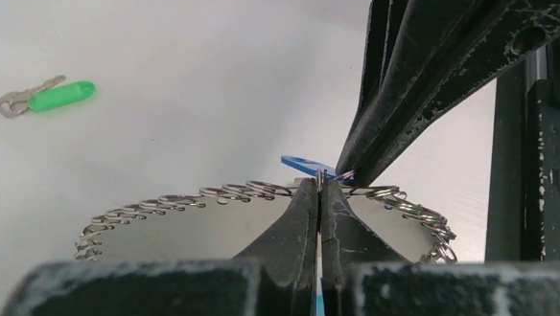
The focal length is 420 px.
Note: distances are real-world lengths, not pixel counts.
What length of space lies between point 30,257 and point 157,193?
83 millimetres

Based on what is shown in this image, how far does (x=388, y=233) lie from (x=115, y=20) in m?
0.352

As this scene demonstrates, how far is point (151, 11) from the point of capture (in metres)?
0.414

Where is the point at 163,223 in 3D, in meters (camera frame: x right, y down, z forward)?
(-0.050, 0.028, 0.189)

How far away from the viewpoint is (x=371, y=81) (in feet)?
0.533

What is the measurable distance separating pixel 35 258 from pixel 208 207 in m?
0.165

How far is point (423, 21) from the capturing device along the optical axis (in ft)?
0.377

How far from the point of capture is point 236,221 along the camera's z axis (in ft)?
0.575

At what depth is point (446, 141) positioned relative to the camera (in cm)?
33.8

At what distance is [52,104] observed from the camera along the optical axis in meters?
0.340

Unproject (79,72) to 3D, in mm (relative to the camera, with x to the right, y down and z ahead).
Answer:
(-168, -73, 366)

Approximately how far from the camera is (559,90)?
1.182ft

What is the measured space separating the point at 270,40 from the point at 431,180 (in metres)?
0.201

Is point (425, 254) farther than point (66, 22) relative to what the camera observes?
No

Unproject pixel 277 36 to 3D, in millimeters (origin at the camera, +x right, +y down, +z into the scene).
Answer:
(-2, -118, 401)

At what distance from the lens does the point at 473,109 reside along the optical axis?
360 millimetres

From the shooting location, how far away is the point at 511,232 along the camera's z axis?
1.003 ft

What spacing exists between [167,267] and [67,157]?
318mm

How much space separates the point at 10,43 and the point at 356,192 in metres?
0.366

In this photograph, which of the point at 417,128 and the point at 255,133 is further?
the point at 255,133

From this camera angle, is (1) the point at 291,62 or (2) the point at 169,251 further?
(1) the point at 291,62

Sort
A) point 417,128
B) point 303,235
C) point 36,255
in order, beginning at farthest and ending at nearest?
point 36,255, point 417,128, point 303,235

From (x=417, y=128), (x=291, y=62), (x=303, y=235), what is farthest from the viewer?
(x=291, y=62)
